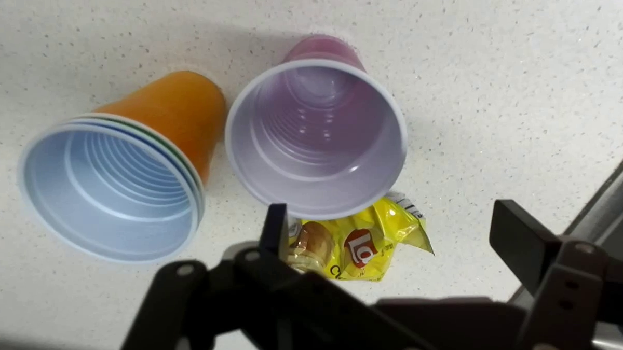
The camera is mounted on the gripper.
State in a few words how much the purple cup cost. Can't tell from the photo.
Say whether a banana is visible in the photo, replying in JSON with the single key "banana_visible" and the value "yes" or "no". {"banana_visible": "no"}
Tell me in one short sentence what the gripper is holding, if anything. The gripper's jaws are open and don't appear to be holding anything.
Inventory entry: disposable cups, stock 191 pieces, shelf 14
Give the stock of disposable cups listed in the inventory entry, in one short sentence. The listed stock is 191 pieces.
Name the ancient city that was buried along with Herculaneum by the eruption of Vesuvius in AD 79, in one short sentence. The city was Pompeii.
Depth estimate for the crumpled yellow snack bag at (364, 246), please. ~11.9 inches.
